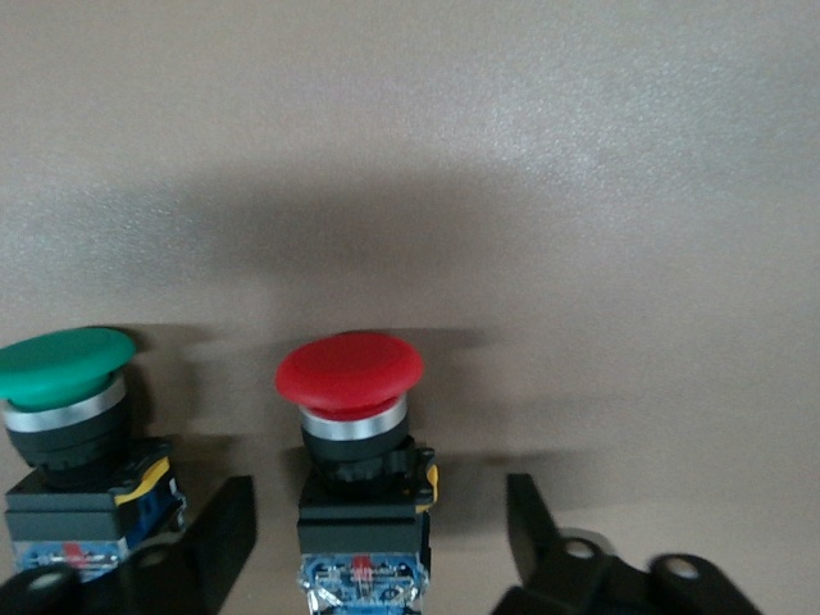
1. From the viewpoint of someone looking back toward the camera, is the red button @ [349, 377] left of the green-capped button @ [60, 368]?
Yes.
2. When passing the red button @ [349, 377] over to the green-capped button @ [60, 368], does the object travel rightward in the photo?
No.
